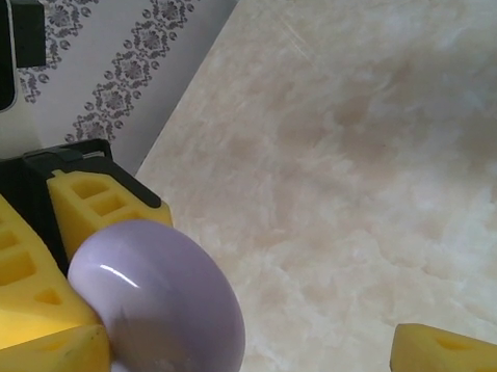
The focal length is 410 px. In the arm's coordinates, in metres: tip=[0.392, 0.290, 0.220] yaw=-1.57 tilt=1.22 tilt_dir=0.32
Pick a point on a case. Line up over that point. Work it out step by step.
Case: at (161, 316)
Spot straight below the gripper: (252, 344)
Gap right in the image ≈ -0.007 m
Gap up in the image ≈ 0.003 m
Image right, in the arm's axes = (cos(yaw), sin(yaw)) = (cos(-1.57), sin(-1.57)) = (0.001, -1.000)
Image up, in the arm's axes = (-sin(yaw), cos(yaw)) = (1.000, 0.001)
Move = gap right × image right + gap up × image up = -0.007 × (0.001, -1.000) + 0.003 × (1.000, 0.001) = (0.003, 0.007) m
Target = tip + move = (0.392, 0.290) + (0.003, 0.007) = (0.395, 0.297) m
Distance to move = √(0.003² + 0.007²) = 0.008 m
Lined up before moving (within 0.02 m)? 0.008 < 0.02, so yes
